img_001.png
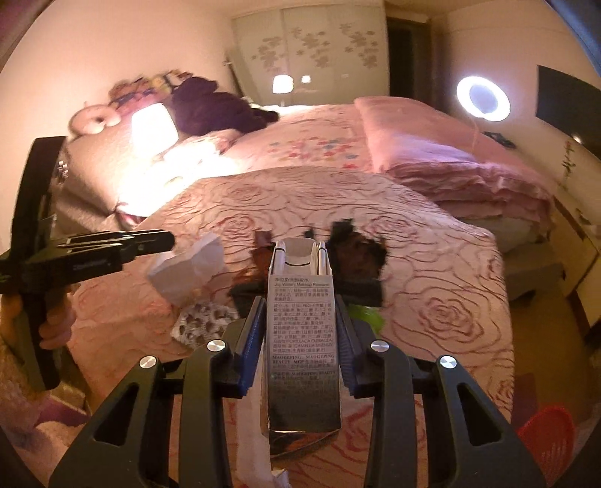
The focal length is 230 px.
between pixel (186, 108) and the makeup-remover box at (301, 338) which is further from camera pixel (186, 108)
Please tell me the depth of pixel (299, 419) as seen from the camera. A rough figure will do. Maybe 7 cm.
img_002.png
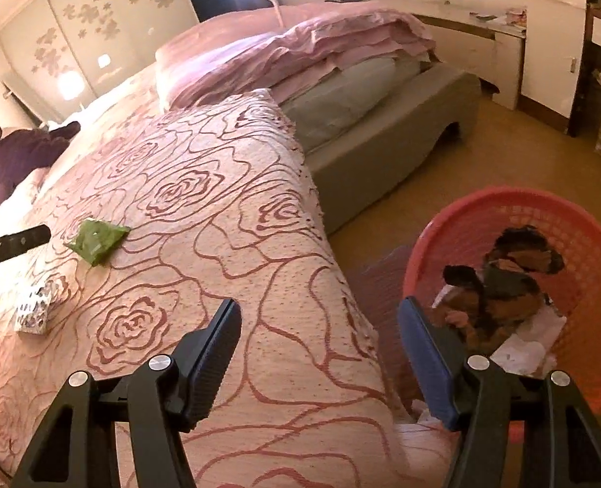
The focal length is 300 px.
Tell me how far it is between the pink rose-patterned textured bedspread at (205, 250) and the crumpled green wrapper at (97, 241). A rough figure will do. It's about 12 cm.
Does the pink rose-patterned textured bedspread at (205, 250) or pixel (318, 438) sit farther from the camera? The pink rose-patterned textured bedspread at (205, 250), it's more distant.
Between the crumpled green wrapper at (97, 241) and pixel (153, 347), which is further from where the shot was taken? The crumpled green wrapper at (97, 241) is farther.
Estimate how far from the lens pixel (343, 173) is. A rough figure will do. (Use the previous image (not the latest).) Maybe 48 cm.
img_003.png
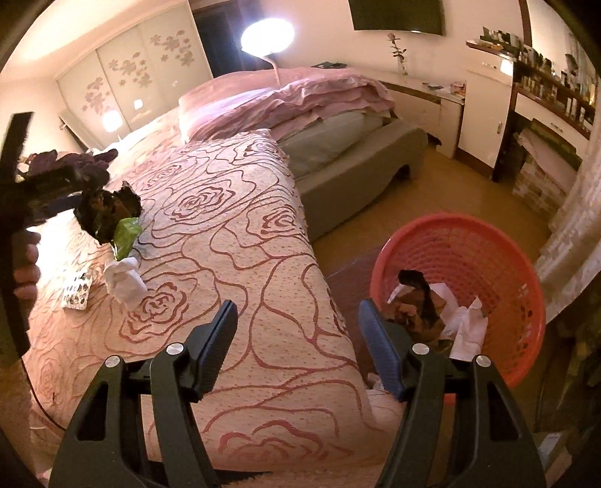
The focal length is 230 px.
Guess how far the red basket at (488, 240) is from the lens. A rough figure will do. I'd say 21 cm.
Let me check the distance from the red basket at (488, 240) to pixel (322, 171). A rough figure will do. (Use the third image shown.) Around 68 cm, point to point.
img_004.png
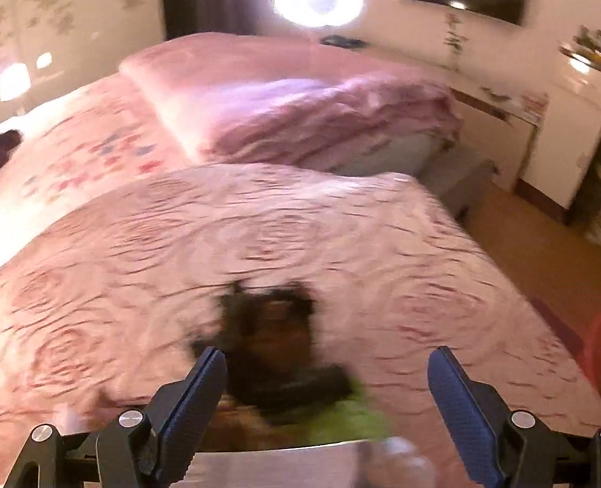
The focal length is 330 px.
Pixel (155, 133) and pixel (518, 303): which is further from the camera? Pixel (155, 133), I'd say.
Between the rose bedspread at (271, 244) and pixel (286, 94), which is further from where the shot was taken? My answer is pixel (286, 94).
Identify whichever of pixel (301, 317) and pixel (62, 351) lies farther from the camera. Pixel (62, 351) is farther.
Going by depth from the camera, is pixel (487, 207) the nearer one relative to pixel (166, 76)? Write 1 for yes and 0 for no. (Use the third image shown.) 1
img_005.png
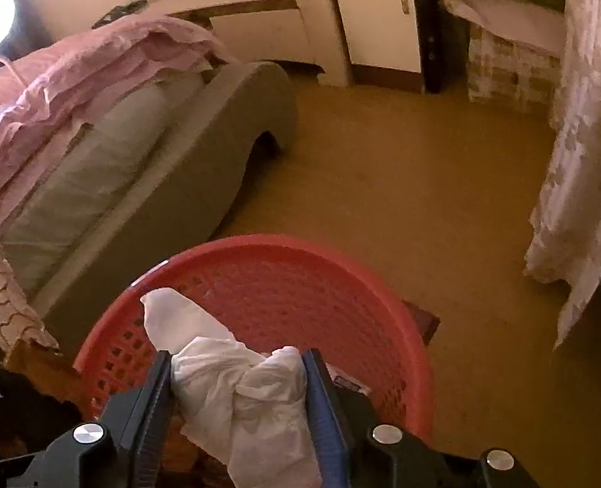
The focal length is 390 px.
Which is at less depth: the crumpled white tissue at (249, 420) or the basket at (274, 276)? The crumpled white tissue is nearer.
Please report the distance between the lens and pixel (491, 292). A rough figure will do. Around 75 cm.
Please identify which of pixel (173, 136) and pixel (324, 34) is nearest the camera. Pixel (173, 136), by the look of it.
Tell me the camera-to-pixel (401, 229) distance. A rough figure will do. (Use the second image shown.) Around 88 cm.
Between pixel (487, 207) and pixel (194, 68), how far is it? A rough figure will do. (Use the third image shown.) About 382 cm, straight-line.
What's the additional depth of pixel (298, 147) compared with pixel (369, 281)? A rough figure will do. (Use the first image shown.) Looks like 80 cm.
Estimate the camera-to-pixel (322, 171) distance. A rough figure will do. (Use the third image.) Around 81 cm.
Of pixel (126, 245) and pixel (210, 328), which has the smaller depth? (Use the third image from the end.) Pixel (210, 328), it seems.
